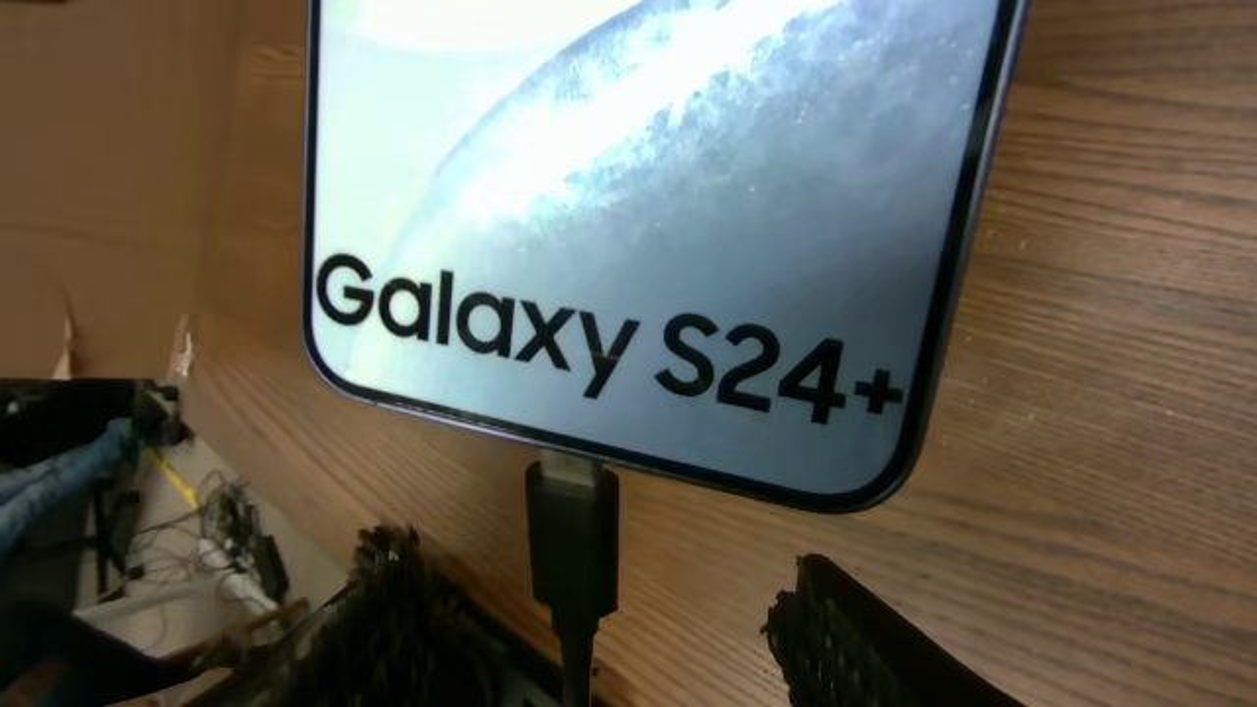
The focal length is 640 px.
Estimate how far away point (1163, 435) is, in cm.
22.9
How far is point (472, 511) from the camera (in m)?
0.442
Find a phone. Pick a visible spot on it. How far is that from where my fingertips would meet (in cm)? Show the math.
Where the fingertips would meet: pixel (621, 585), depth ~ 9.5 cm
Phone: pixel (643, 193), depth ~ 6.5 cm
Ahead = object depth - fingertip depth = 6.5 - 9.5 = -3.0 cm
Right of the fingertips ~ 0.2 cm
Down from the fingertips ~ -5.1 cm
Distance = sqrt(ahead**2 + right**2 + down**2) = sqrt((-3.0)**2 + 0.2**2 + (-5.1)**2) = 5.9 cm
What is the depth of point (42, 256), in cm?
60.5
